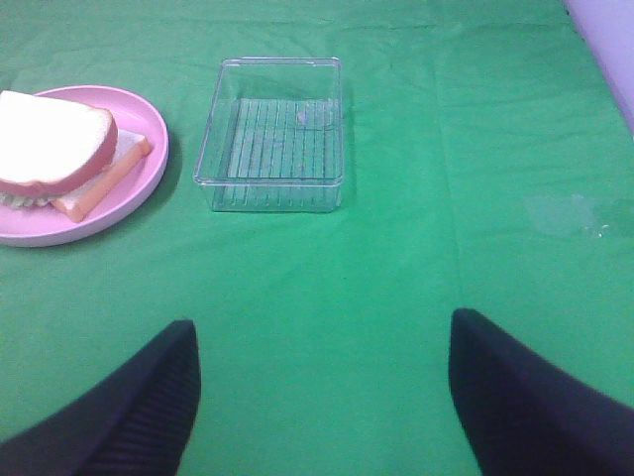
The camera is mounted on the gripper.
If I'm looking through this camera, how far away is the point at <64, 214>? Report lengths in inches. 17.8
What's the range from the camera to the point at <186, 359>? Report lengths in inches. 4.2
Where along the depth axis is the point at <264, 405>, counting from the camera? Report lengths in inches. 13.7
